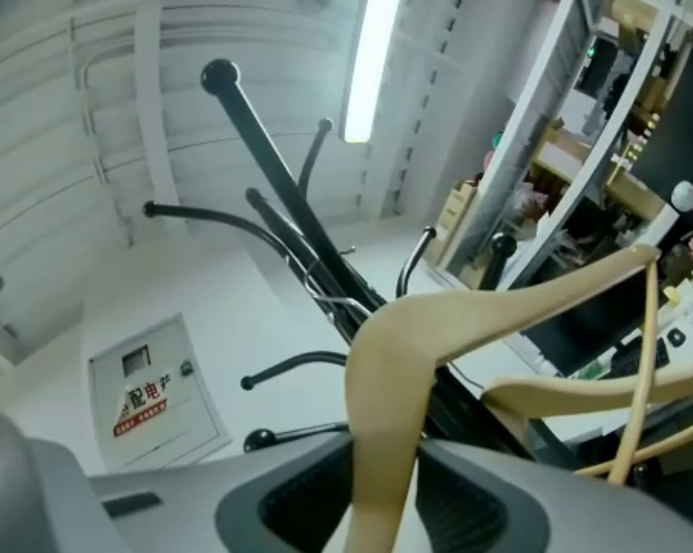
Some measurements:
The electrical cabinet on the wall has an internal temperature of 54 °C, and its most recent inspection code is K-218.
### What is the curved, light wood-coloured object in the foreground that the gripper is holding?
It is a clothes hanger.

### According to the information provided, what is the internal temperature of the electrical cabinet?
54 °C

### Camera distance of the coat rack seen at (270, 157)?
5.1 inches

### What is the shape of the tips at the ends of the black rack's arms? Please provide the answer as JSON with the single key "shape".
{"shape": "spherical"}

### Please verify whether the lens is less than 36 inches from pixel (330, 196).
no

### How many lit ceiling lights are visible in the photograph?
One light

